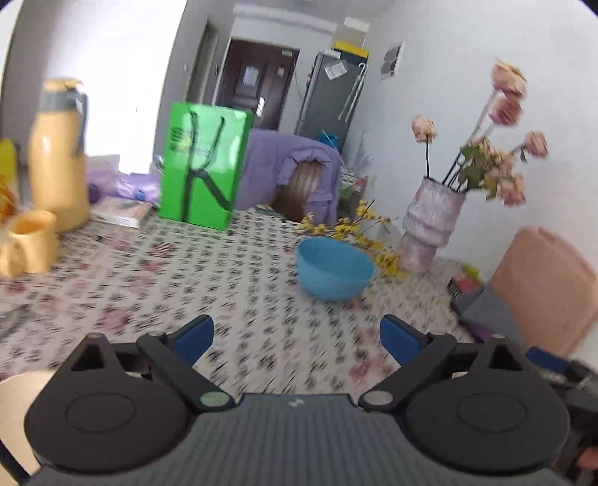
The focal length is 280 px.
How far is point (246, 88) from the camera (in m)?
4.310
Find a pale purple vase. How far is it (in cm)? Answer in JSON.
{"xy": [434, 208], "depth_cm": 62.9}
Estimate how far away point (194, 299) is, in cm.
42.2
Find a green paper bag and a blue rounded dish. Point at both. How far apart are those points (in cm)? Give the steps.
Green paper bag: pixel (206, 144), depth: about 56.0 cm
Blue rounded dish: pixel (347, 268), depth: about 56.1 cm
Difference across the image: about 40.5 cm
Depth difference = 56.1 - 56.0 = 0.1 cm
Distance = sqrt(difference across the image^2 + depth difference^2) = sqrt(40.5^2 + 0.1^2) = 40.5 cm
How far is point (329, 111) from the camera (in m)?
2.940
